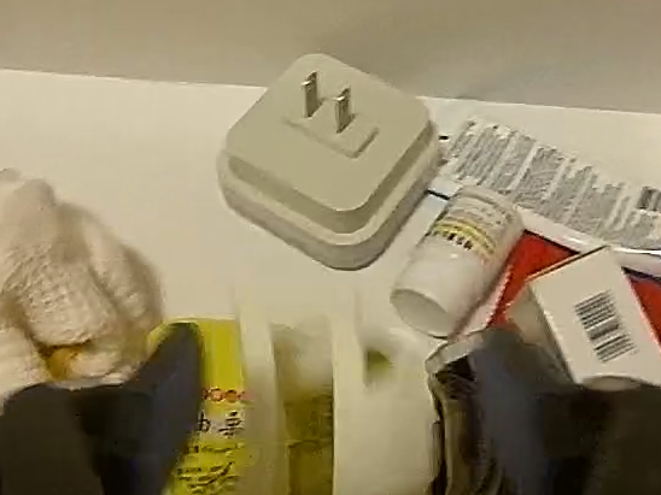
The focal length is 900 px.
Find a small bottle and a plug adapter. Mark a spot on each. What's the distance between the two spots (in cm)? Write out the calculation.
Small bottle: pixel (456, 252), depth ≈ 28.7 cm
Plug adapter: pixel (327, 174), depth ≈ 29.4 cm
Difference in the image plane ≈ 4.9 cm
Depth difference = 29.4 − 28.7 = 0.7 cm
Straight-line distance = √(difference in the image plane² + depth difference²) = √(4.9² + 0.7²) = 4.9 cm
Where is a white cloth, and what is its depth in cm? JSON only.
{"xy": [19, 288], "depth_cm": 23.1}
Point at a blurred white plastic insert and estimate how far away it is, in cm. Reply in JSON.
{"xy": [334, 360], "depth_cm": 27.3}
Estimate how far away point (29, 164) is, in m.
0.322
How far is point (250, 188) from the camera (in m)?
0.304
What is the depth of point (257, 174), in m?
0.297
